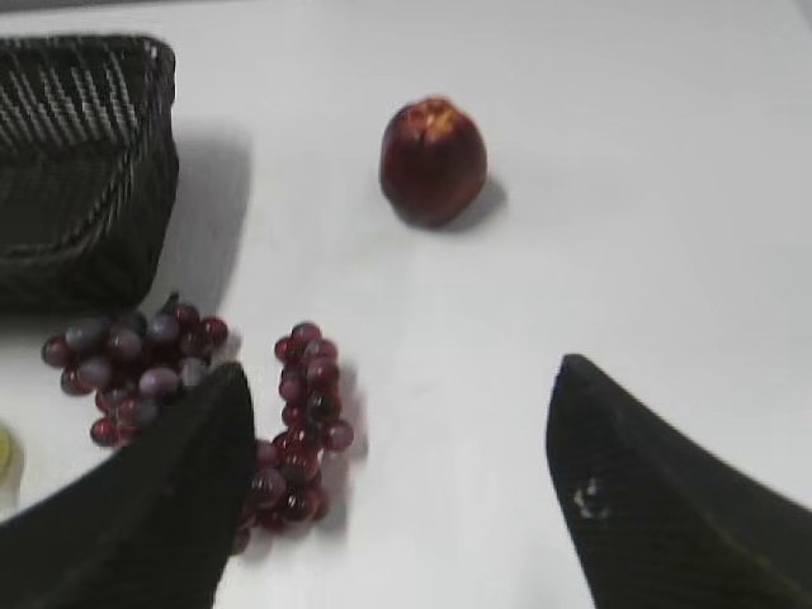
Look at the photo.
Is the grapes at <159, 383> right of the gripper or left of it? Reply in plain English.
Horizontally, the grapes at <159, 383> is offset from the gripper to the left.

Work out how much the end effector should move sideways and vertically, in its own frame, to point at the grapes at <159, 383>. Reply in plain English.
To center the grapes at <159, 383> on the tool axis, the gripper moves 118 millimeters left and 102 millimeters down.

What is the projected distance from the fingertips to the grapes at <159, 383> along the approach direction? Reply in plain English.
In the gripper's forward direction, the gap from the tips to the grapes at <159, 383> measures 166 millimeters.

